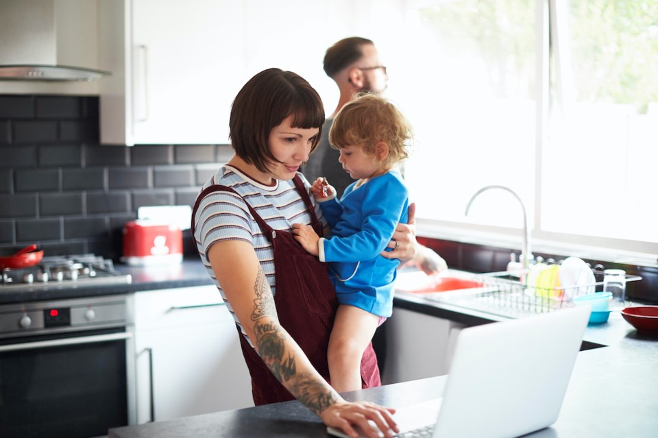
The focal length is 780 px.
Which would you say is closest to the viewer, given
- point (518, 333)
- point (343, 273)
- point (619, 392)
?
point (518, 333)

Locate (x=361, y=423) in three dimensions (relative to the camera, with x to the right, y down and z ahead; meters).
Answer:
(0.05, 0.33, 1.23)

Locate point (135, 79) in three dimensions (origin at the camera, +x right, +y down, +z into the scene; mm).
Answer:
(-845, -610, 3385)

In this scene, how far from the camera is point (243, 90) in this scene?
5.24ft

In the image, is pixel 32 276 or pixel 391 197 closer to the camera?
pixel 391 197

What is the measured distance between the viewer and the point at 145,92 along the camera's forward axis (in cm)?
340

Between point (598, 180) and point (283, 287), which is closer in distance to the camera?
point (283, 287)

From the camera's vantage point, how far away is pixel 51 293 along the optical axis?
299 centimetres

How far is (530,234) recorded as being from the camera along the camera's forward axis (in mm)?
3076

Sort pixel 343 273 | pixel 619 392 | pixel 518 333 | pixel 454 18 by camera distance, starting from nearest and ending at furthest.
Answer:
pixel 518 333, pixel 619 392, pixel 343 273, pixel 454 18

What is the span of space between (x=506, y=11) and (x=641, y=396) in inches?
88.4

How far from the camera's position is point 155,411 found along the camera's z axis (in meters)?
3.27

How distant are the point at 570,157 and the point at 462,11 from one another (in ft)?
3.01

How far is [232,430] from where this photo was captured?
1.30 metres

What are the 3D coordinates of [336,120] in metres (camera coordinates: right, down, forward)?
(0.02, -0.26, 2.08)

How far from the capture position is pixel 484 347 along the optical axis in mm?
1160

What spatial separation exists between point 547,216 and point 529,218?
75mm

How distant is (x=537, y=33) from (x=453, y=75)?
0.62 metres

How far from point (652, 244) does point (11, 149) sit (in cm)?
273

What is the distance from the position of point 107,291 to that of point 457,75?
1.89m

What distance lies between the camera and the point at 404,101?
4.03 meters

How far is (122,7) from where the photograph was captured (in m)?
3.35

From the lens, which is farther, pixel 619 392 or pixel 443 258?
pixel 443 258
